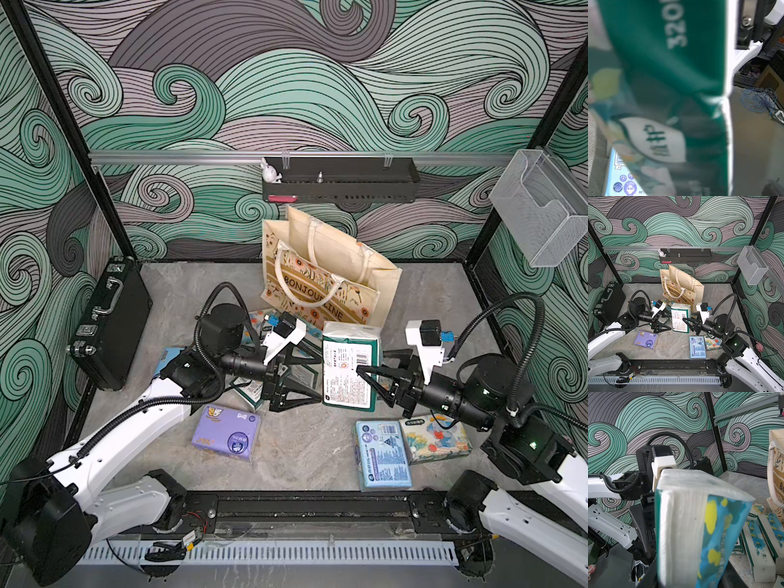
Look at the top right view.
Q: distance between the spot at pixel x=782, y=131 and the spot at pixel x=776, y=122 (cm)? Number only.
4.0

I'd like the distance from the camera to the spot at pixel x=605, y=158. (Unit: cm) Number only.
40.8

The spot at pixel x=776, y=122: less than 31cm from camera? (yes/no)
No

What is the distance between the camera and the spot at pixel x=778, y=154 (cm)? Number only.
64.8

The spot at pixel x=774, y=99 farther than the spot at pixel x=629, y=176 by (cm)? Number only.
54.8

